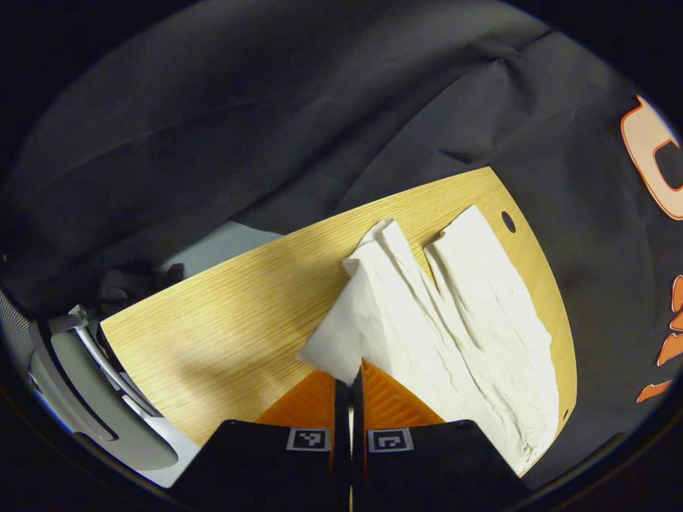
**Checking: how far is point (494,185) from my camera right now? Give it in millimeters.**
~463 mm.

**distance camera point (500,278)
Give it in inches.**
~12.7 in.

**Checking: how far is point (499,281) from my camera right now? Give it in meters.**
~0.317 m.

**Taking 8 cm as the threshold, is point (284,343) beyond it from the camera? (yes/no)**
Yes.

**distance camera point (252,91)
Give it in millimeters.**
~289 mm.

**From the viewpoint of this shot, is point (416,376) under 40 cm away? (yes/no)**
Yes.

